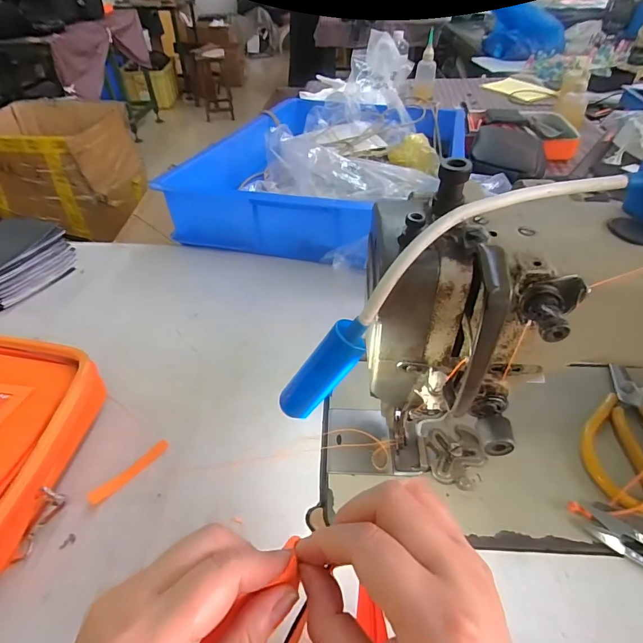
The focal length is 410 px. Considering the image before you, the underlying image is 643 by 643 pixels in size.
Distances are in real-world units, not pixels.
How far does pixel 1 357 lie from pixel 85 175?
5.098 ft

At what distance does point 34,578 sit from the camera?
0.294 meters

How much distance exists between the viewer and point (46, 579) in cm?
29.4

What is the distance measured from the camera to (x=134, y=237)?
3.317 feet

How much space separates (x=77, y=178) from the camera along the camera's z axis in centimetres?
166.4

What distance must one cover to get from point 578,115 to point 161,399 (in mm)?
1216

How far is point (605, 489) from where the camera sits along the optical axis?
1.085 feet

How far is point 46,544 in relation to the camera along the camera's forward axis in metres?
0.308

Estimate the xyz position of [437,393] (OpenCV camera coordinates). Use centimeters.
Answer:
(6.6, 4.1, 23.2)

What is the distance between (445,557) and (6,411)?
0.345m

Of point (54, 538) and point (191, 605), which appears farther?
point (54, 538)

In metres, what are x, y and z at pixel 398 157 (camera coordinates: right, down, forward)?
(0.144, -0.306, 0.760)

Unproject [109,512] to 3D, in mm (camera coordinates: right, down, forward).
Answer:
(-168, 151, 325)

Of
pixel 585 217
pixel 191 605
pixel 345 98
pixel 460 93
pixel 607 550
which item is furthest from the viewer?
pixel 460 93

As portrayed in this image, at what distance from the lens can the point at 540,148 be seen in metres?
0.825

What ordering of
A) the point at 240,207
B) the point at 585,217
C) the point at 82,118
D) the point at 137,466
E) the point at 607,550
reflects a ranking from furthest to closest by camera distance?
the point at 82,118 > the point at 240,207 > the point at 137,466 > the point at 607,550 > the point at 585,217

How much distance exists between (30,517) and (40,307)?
29.6 cm

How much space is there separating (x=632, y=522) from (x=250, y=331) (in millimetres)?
382

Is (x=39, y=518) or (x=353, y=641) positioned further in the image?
(x=39, y=518)

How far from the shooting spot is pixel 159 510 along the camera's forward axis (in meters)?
0.326

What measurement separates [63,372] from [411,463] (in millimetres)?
313

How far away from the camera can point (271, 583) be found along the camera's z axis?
17.4cm
